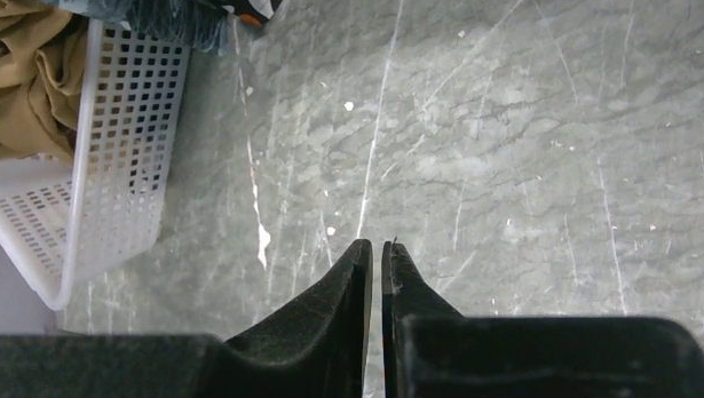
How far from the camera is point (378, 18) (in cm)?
33.0

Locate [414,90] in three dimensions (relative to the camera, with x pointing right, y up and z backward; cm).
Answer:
(4.1, 7.0, -31.7)

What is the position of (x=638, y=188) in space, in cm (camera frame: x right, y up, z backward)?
(14.4, 0.5, -23.7)

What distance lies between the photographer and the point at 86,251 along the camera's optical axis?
455 mm

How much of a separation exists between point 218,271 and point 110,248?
10.3 centimetres

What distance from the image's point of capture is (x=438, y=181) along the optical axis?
313 mm

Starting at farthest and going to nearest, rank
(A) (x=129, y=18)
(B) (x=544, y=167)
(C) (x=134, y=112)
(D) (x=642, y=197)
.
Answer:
1. (C) (x=134, y=112)
2. (A) (x=129, y=18)
3. (B) (x=544, y=167)
4. (D) (x=642, y=197)

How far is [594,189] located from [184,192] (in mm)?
387

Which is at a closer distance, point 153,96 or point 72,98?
point 72,98

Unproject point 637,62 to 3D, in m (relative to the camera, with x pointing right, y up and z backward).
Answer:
(0.140, 0.067, -0.231)

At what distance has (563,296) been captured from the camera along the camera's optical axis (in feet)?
0.879

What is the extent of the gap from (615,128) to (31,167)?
2.074ft

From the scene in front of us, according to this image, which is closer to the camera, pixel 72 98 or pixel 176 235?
pixel 72 98

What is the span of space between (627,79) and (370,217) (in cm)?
18.6

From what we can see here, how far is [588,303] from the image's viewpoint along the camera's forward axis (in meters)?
0.259

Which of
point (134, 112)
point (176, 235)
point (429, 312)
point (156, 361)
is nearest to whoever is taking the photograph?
point (156, 361)

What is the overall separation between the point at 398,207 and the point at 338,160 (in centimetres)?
6.2

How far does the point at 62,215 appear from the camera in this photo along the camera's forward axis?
0.580m

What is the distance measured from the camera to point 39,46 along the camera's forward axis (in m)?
0.346

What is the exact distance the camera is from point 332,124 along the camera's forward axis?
14.47 inches

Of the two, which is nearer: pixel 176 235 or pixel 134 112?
pixel 134 112

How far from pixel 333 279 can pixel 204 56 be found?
1.314ft

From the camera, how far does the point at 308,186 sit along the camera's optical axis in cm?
39.1
